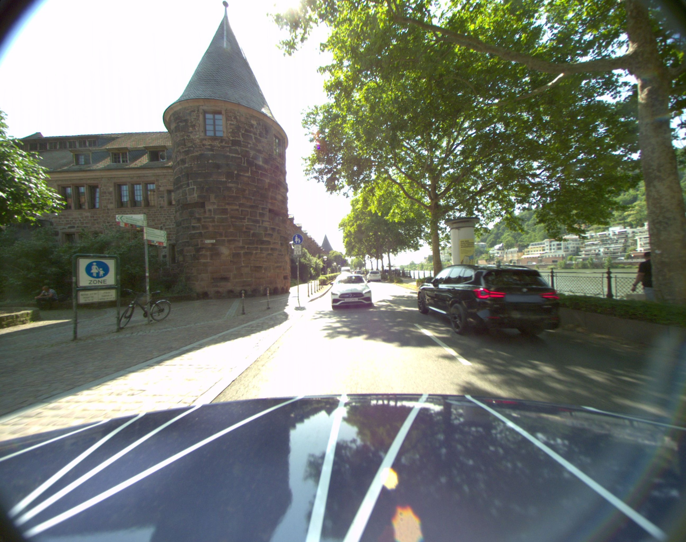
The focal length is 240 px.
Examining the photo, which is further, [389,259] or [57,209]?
[389,259]

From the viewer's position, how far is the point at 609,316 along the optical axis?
17.6 feet

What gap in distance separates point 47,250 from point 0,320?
900cm

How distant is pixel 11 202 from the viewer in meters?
7.08

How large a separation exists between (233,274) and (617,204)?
20865 mm

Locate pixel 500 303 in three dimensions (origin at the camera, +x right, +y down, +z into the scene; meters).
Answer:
(2.76, 0.54, 4.26)

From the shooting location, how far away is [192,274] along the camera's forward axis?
46.6 ft

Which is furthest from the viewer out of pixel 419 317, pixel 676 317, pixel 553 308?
pixel 419 317

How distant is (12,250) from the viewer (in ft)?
43.3

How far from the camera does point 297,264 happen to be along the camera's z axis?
111 ft

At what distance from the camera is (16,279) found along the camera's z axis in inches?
499

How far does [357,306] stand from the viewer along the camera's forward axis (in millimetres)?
11268

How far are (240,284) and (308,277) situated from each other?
23655 millimetres

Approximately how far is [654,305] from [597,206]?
11641 millimetres

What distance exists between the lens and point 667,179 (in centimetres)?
486

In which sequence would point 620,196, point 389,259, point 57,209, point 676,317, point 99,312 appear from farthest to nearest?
point 389,259 > point 620,196 > point 99,312 > point 57,209 > point 676,317

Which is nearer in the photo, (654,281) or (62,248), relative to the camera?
(654,281)

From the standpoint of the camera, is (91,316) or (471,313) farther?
(91,316)

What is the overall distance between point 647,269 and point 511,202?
44.6ft

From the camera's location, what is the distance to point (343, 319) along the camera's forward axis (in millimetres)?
8476

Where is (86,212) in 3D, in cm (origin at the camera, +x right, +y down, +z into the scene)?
(-1875, -446, 1755)

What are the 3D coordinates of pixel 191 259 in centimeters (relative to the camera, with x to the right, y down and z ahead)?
(-903, -83, 1425)

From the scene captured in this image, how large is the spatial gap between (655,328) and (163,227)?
2322cm
